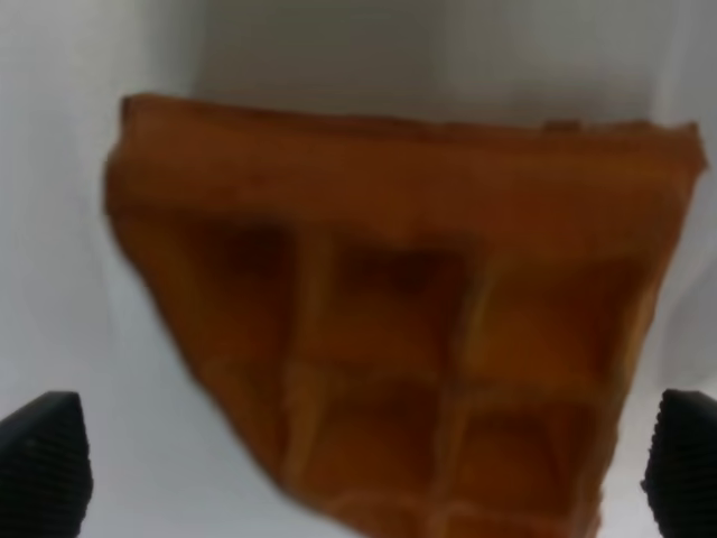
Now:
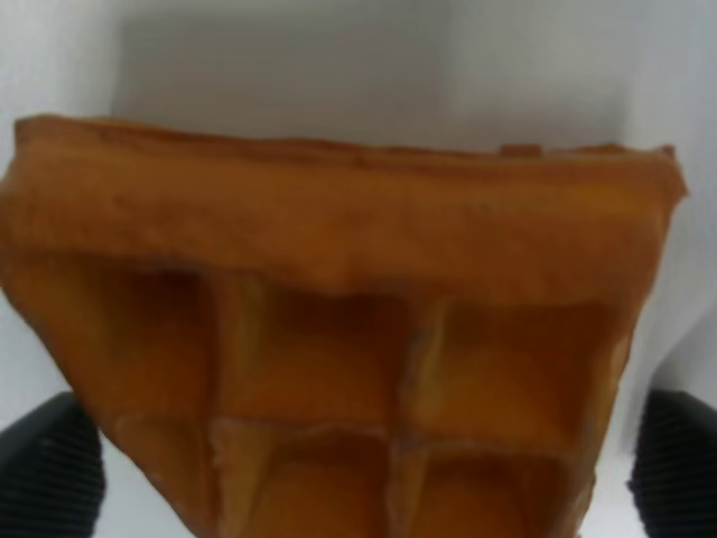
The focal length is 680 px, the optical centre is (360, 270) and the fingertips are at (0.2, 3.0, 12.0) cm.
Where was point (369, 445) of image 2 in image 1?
[416, 393]
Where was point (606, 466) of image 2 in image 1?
[628, 429]
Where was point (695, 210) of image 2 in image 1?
[710, 185]
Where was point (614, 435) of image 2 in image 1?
[636, 393]
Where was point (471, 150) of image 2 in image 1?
[518, 126]
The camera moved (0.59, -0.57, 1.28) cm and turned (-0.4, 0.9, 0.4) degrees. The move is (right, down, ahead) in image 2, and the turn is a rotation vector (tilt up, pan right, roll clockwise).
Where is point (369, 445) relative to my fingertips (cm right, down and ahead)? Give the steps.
Same point in image 1: (416, 393)
Lens distortion: small
With the camera's turn undone = (416, 393) rotated by (0.4, -0.9, -0.4) degrees = (406, 388)
Shift in y = 388 - 445 = -57 px
Pixels from centre = 388 - 270 = 118 px
Depth = (focal length * move down - pixels from centre * move ahead) / shift = (680 * (-0.57) - 118 * 1.28) / (-57) = (-387.6 - 151.04) / (-57) = -538.64 / (-57) = 9.4 cm
Right of the camera = (x - centre x) * depth / focal length = (369 - 360) * 9.4 / 680 = 0.1 cm
Down from the camera = (y - centre y) * depth / focal length = (445 - 270) * 9.4 / 680 = 2.4 cm
From the fingertips = (right, down, depth) - fingertips = (0.1, 2.4, 9.4) - (0.2, 3.0, 12.0) = (-0.1, -0.6, -2.6) cm
Between the fingers? maybe
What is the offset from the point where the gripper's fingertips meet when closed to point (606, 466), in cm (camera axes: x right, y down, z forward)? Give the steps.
Same point in image 1: (628, 429)
Lens distortion: small
With the camera's turn undone = (628, 429) rotated by (0.4, -0.9, -0.4) degrees = (616, 421)
Shift in y = 421 - 466 = -45 px
Pixels from centre = 421 - 270 = 151 px
Depth = (focal length * move down - pixels from centre * move ahead) / shift = (680 * (-0.57) - 151 * 1.28) / (-45) = (-387.6 - 193.28) / (-45) = -580.88 / (-45) = 12.9 cm
Right of the camera = (x - centre x) * depth / focal length = (606 - 360) * 12.9 / 680 = 4.7 cm
Down from the camera = (y - centre y) * depth / focal length = (466 - 270) * 12.9 / 680 = 3.7 cm
From the fingertips = (right, down, depth) - fingertips = (4.7, 3.7, 12.9) - (0.2, 3.0, 12.0) = (4.5, 0.7, 0.9) cm
Between the fingers? maybe
